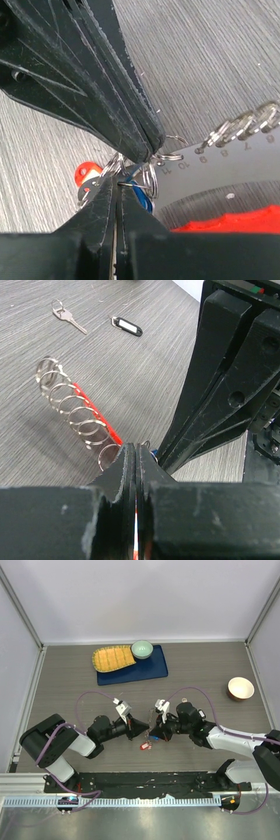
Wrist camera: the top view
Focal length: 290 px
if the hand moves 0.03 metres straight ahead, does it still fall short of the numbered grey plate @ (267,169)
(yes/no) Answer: No.
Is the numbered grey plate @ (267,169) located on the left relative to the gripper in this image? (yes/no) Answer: No.
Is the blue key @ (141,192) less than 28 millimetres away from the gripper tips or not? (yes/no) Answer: Yes.
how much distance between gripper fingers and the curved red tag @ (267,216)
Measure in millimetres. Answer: 96 millimetres.
